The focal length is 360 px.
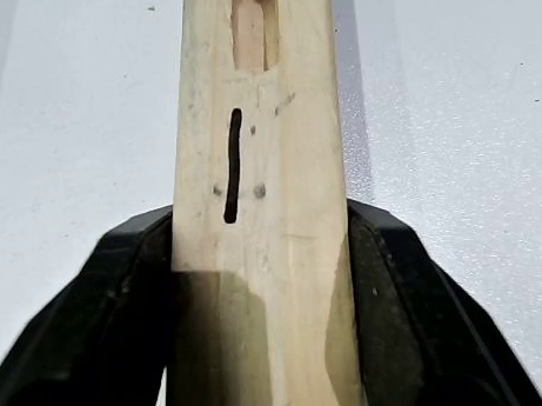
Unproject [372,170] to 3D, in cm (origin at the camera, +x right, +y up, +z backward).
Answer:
(3.1, 1.0, -11.2)

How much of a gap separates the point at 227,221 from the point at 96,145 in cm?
6.6

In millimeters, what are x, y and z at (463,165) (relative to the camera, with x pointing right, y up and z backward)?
(58, 11, -112)

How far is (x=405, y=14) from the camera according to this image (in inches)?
4.82

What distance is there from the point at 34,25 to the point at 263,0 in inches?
3.68

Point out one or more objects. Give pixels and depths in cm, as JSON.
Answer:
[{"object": "table", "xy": [474, 128], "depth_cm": 11.4}, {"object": "outer leg", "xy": [256, 128], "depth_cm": 8.7}]

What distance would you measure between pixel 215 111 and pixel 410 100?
6.5 cm

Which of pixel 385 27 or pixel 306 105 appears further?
pixel 385 27

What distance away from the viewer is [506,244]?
0.106 m

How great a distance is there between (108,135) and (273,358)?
0.295 feet

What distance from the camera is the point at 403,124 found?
11.5 centimetres

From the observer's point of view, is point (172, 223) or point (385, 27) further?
point (385, 27)

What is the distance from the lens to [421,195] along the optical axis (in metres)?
0.110

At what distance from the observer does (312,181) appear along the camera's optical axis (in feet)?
0.272

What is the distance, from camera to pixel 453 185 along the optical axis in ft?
0.362

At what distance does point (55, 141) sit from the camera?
11.9cm

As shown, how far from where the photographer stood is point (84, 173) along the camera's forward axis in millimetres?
116
